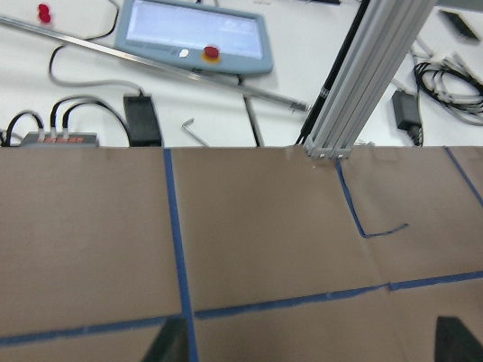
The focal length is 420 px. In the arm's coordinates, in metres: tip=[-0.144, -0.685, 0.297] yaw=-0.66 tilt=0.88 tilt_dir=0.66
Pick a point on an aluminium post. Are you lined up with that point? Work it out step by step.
Aluminium post: pixel (371, 58)
Going straight down, the gripper lands: below the image
Gap right in the image ≈ 0.121 m
Gap up in the image ≈ 0.364 m
Image right, in the arm's axes = (cos(yaw), sin(yaw)) = (cos(-0.66), sin(-0.66)) = (0.790, -0.613)
Image up, in the arm's axes = (-sin(yaw), cos(yaw)) = (0.613, 0.790)
Move = gap right × image right + gap up × image up = 0.121 × (0.790, -0.613) + 0.364 × (0.613, 0.790) = (0.319, 0.213) m
New position = tip + move = (-0.144, -0.685) + (0.319, 0.213) = (0.175, -0.472) m
Distance to move = √(0.319² + 0.213²) = 0.384 m
Lined up (within 0.02 m)? 0.384 ≥ 0.02, so no
